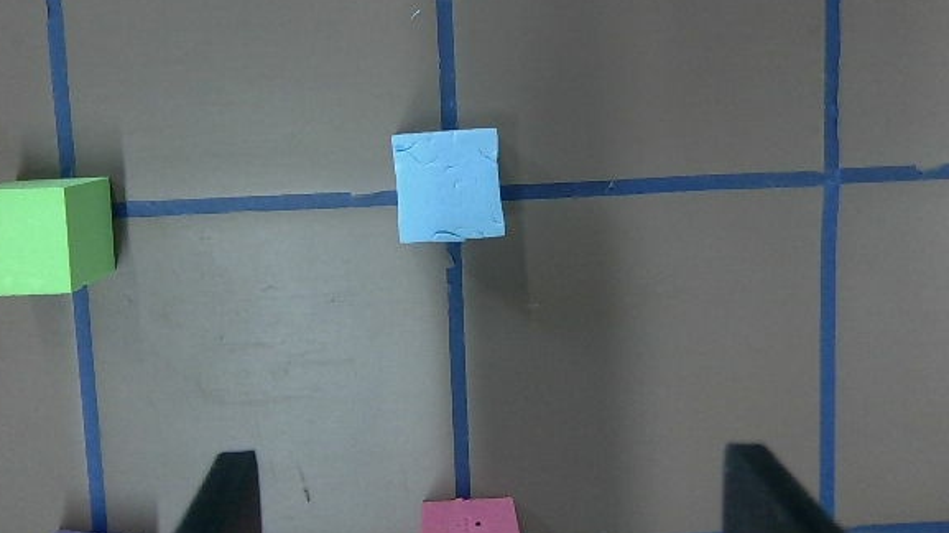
**fingertips to the block at pixel (x=37, y=237), forward component along the gripper's axis only (mm)? Leave out the unit.**
263

**Is the gripper currently to the right of the block at pixel (x=37, y=237), so that it must move left? (yes/no)**
yes

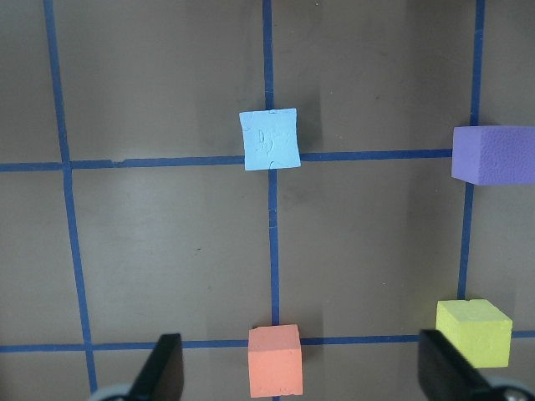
**fingertips to the block at pixel (x=276, y=365), forward component along the gripper's axis only (mm)? Leave out the unit.**
269

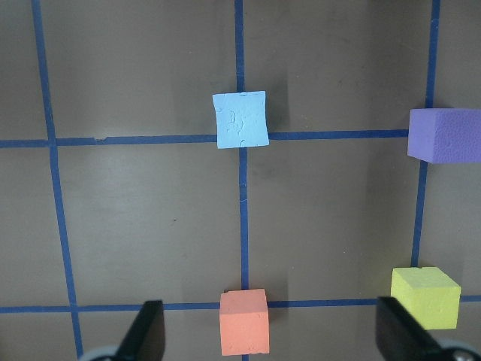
**fingertips to the block at pixel (x=243, y=315), forward component along the gripper's axis only (mm)? Leave out the unit.**
262

